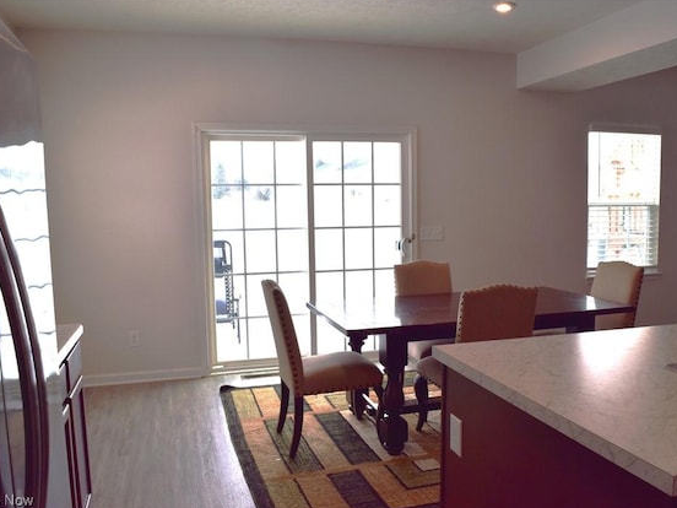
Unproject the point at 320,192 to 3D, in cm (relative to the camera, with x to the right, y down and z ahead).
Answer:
(-14, -51, 481)

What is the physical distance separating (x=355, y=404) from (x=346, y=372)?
619 mm

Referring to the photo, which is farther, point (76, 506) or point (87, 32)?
point (87, 32)

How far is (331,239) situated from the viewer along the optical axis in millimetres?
4876

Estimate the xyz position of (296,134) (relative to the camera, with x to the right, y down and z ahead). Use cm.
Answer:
(-34, -95, 468)

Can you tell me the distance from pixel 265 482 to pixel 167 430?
0.98 m

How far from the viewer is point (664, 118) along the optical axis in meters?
5.68

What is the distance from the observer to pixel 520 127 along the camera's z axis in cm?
518

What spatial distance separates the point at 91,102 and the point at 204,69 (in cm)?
85

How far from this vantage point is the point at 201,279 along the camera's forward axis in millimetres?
4582

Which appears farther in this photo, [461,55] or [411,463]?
[461,55]

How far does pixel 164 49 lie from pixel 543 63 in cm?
300

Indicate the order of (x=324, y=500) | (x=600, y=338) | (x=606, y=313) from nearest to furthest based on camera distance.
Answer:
1. (x=600, y=338)
2. (x=324, y=500)
3. (x=606, y=313)

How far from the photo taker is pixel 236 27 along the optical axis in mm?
4254

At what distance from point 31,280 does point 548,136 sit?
16.2ft

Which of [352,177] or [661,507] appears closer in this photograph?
[661,507]

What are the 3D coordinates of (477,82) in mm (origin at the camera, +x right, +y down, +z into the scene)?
(1209, -1485, 5032)

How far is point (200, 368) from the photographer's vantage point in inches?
183

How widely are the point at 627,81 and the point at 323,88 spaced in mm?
3018

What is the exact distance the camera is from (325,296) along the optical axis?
4924mm

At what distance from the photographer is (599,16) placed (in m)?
4.03

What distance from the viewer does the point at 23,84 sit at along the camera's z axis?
1303 millimetres

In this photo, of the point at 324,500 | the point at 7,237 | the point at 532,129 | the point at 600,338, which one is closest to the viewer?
the point at 7,237
